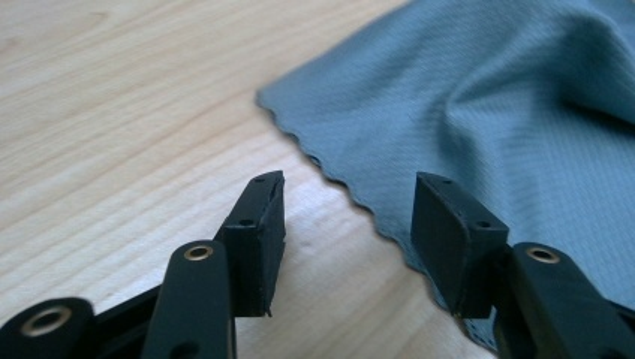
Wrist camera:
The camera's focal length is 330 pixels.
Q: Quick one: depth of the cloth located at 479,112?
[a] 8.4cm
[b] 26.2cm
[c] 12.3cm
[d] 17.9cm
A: [c] 12.3cm
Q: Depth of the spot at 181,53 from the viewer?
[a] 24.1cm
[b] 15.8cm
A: [b] 15.8cm
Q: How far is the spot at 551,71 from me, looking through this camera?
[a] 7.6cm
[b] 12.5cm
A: [b] 12.5cm
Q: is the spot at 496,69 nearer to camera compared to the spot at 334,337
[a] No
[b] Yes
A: [a] No
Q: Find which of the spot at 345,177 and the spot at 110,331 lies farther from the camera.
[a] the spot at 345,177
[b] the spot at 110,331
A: [a] the spot at 345,177
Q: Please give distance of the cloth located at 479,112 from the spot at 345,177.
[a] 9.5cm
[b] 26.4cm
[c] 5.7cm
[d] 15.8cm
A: [c] 5.7cm
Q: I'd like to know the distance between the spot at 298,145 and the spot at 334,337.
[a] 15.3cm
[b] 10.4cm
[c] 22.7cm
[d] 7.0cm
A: [d] 7.0cm
